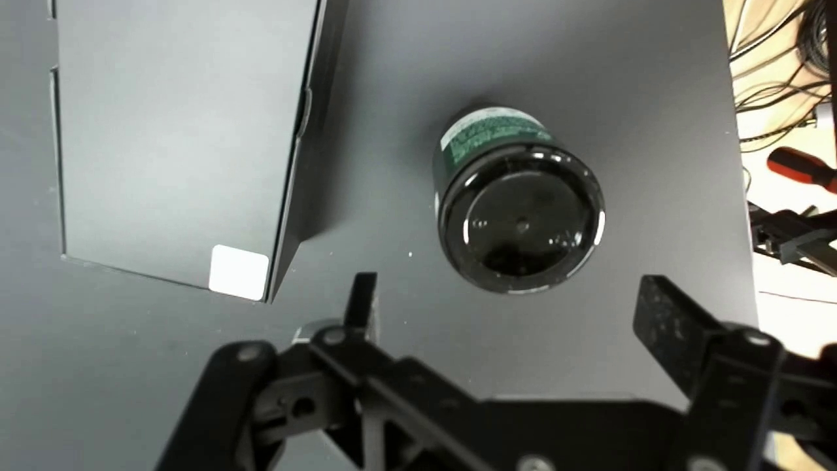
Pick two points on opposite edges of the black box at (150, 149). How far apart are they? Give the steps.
Real span ~ 9.9 cm
Endpoints: (60, 149), (290, 149)
Span in pixels = 290 - 60 = 230 px
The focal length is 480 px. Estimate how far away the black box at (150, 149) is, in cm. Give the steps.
Depth = focal length * real span / span in pixels = 480 * 9.9 / 230 = 20.7 cm
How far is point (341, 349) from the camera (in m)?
0.110
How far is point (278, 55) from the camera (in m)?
0.190
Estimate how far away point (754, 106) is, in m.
1.076
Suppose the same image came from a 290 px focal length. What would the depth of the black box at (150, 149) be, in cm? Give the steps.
Depth = focal length * real span / span in pixels = 290 * 9.9 / 230 = 12.5 cm
